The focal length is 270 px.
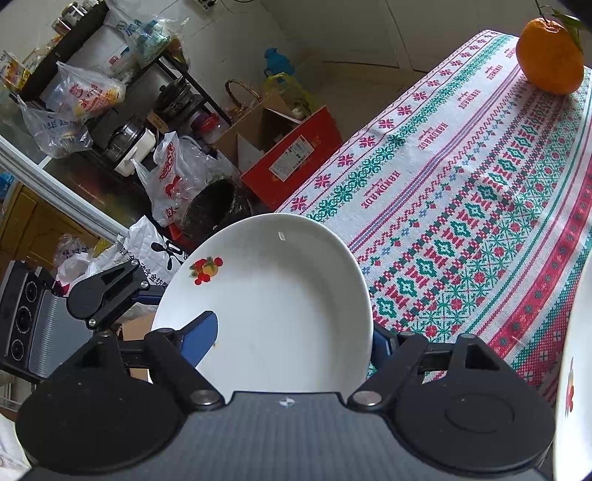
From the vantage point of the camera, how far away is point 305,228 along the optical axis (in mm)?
162

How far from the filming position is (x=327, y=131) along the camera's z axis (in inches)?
27.84

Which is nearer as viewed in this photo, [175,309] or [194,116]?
[175,309]

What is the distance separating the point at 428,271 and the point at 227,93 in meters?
1.572

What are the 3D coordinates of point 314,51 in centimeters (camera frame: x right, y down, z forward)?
(16.6, -120.4, 130.7)

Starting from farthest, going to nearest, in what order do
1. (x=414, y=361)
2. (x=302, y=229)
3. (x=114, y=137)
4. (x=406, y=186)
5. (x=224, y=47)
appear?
(x=224, y=47) > (x=114, y=137) > (x=406, y=186) > (x=302, y=229) > (x=414, y=361)

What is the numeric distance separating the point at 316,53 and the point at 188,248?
1.340 metres

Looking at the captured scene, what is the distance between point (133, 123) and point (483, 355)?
4.451 ft

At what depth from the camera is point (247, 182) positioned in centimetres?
70.3

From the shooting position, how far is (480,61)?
19.4cm

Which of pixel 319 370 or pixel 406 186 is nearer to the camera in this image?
pixel 319 370

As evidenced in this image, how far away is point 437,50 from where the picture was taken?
0.726m

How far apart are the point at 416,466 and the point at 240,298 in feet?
0.546

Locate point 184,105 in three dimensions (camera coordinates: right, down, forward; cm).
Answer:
(-51.0, -74.4, 116.7)

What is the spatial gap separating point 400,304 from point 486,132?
0.531ft

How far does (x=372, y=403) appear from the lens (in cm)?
5.4

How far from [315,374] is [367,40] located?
1386mm

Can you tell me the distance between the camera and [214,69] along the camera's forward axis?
1256mm

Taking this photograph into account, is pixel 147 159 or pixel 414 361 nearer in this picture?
pixel 414 361

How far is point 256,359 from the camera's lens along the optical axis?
0.539 ft

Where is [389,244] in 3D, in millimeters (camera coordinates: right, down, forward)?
(68, -6, 175)

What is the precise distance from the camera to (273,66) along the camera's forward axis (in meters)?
1.237

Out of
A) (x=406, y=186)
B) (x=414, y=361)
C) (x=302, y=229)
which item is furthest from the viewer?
(x=406, y=186)
